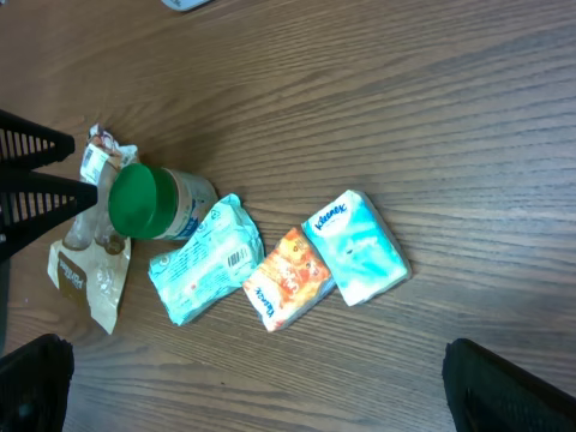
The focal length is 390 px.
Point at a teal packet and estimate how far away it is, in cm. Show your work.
Location: (198, 274)
Endpoints: (163, 301), (253, 222)
Size in pixels = sqrt((253 - 163)**2 + (301 - 222)**2) = 120 px
Physical size ~ 11.6 cm
Depth = focal length * physical size / size in pixels = 390 * 11.6 / 120 = 37.7 cm
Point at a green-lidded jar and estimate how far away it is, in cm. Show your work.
Location: (163, 198)
Endpoints: (109, 195), (206, 214)
Size in pixels = sqrt((206 - 109)**2 + (214 - 195)**2) = 99 px
Physical size ~ 8.8 cm
Depth = focal length * physical size / size in pixels = 390 * 8.8 / 99 = 34.7 cm
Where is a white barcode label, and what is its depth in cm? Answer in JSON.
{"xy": [96, 156], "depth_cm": 46.3}
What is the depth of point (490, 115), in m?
0.266
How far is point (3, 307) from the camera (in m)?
0.621
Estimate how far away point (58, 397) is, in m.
0.091
